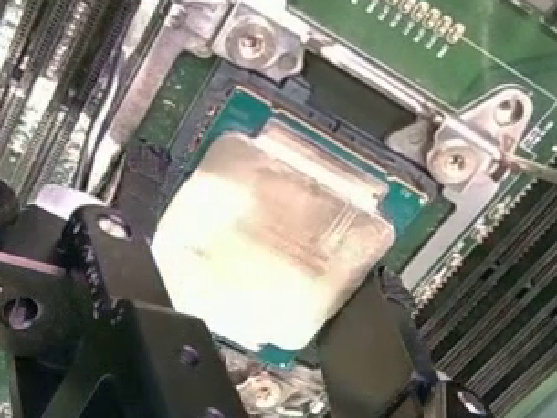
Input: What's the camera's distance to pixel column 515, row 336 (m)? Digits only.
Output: 0.174
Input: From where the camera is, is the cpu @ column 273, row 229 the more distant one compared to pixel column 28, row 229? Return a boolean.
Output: true
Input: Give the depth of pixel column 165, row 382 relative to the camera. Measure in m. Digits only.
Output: 0.077
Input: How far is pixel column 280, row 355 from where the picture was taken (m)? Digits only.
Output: 0.163
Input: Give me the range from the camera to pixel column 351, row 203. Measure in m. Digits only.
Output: 0.144
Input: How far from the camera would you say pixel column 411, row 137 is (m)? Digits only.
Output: 0.147
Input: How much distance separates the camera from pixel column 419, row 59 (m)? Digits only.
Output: 0.141
